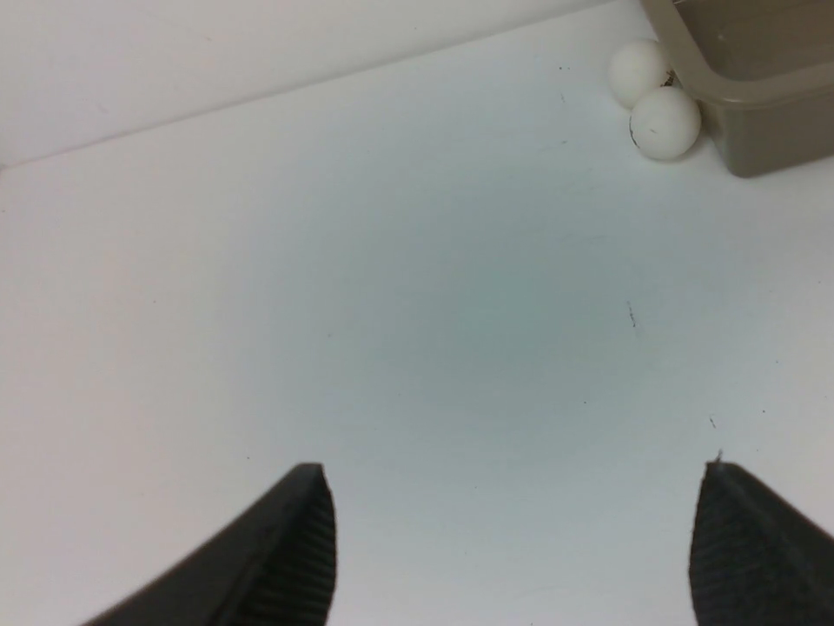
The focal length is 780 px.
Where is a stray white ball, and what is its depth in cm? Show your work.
Location: (664, 127)
Opposite edges: (640, 99), (689, 148)
Span in pixels = √((689 − 640)² + (148 − 99)²) = 69 px
Actual span ≈ 3.8 cm
Depth = focal length × actual span ÷ span in pixels = 780 × 3.8 ÷ 69 = 43.0 cm
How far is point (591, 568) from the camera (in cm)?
33.8
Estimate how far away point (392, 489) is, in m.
0.374
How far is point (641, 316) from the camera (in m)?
0.403
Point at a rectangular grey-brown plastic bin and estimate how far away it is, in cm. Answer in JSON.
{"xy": [818, 76], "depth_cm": 35.1}
